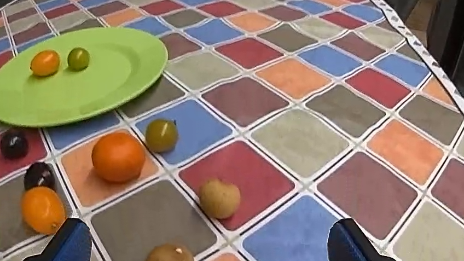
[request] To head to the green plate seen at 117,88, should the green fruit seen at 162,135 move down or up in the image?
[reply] Up
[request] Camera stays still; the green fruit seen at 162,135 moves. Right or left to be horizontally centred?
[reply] Right
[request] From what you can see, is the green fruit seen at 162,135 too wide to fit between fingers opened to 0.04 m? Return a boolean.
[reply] False
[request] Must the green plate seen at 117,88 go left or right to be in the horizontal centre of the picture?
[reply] Right
